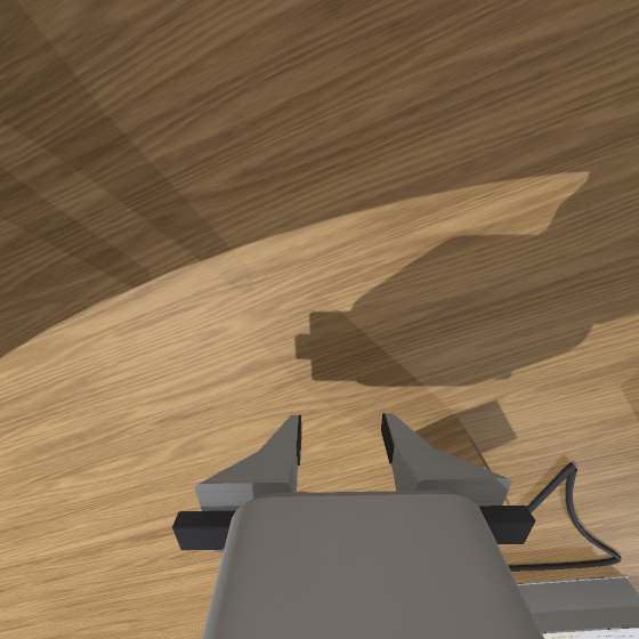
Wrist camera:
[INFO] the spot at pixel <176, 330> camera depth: 15.7 centimetres.
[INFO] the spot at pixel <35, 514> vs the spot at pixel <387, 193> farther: The spot at pixel <35, 514>.
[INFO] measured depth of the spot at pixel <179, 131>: 11.7 centimetres.
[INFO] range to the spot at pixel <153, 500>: 22.5 centimetres.
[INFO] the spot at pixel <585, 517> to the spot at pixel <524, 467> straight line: 9.3 centimetres.
